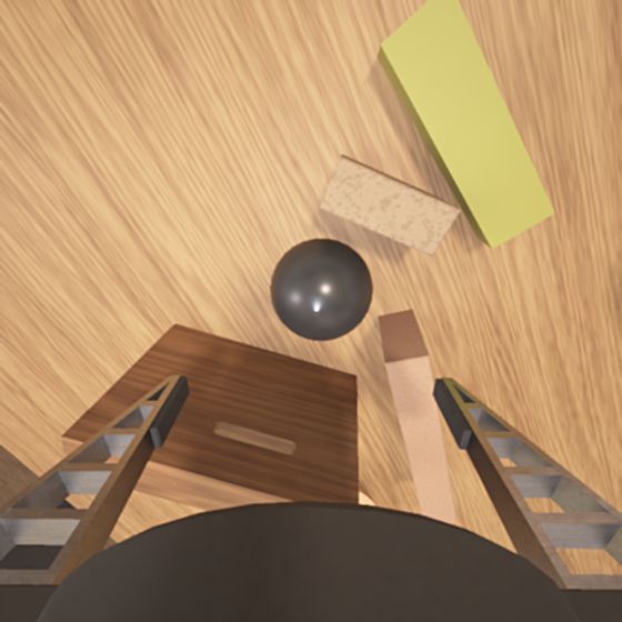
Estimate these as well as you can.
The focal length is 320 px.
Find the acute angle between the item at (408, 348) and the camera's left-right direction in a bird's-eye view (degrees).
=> 73 degrees
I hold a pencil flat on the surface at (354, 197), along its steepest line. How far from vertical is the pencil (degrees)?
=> 90 degrees
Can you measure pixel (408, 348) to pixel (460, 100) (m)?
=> 0.12 m
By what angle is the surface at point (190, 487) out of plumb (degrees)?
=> 90 degrees
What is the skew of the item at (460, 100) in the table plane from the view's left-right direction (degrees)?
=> 53 degrees
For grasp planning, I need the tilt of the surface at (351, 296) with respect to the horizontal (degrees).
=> 40 degrees
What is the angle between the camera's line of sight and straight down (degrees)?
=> 28 degrees
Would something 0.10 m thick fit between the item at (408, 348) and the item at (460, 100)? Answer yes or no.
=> no
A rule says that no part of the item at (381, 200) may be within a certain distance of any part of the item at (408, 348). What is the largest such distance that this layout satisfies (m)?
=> 0.05 m
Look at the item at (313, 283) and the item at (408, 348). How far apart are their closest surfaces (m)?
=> 0.02 m
